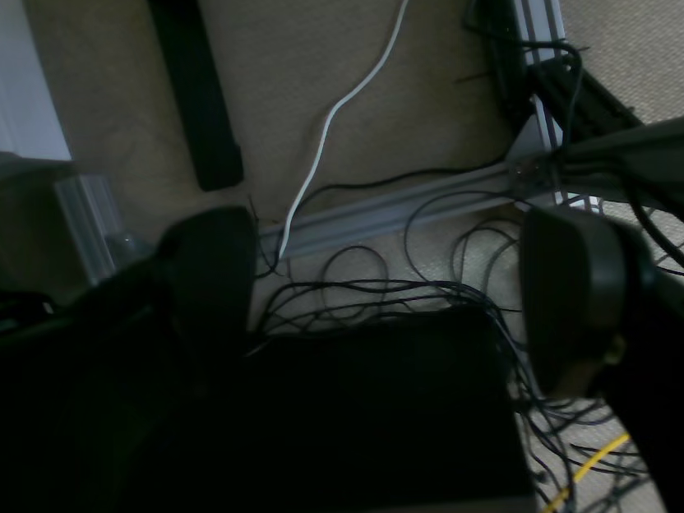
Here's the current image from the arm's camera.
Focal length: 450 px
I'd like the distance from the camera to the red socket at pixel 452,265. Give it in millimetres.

red socket not found

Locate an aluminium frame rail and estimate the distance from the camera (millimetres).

390,214, 772 mm

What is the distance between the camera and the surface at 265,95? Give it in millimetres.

about 819 mm

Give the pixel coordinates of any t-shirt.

not in frame

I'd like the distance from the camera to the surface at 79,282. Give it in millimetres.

about 908 mm

